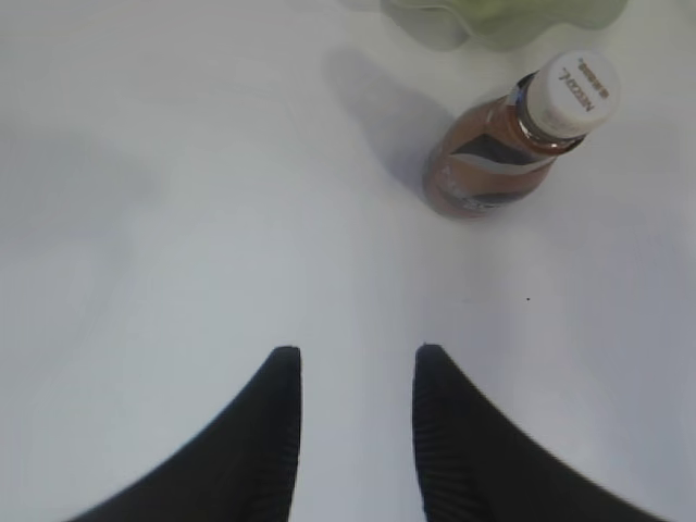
1. At what distance from the camera does the point at x=14, y=66 appear, in centimetres? Leave out the unit.
35.5
2. The point at x=191, y=373 is how far from the camera, in centimetres? Leave out the unit.
34.4
3. How far is the point at x=185, y=241 from me, looking through this camera, in centimetres? Leave out the unit.
35.2
4. For this image, determine the depth of the point at x=532, y=350. (Unit: centimetres) Leave out the unit.
36.3
5. Compute the depth of the point at x=575, y=387 in camera coordinates. (Unit: centimetres) Leave out the unit.
36.3
6. How far is the point at x=532, y=350 to the point at x=575, y=387, in centimetres? Leave out the unit.
3.8
7. Check whether the distance from the camera to the point at x=128, y=319 is below 23 centimetres.
No.
8. Tell me how far it is between the point at x=14, y=66 and the point at x=185, y=241. (Unit: centimetres) Leave out the unit.
16.1
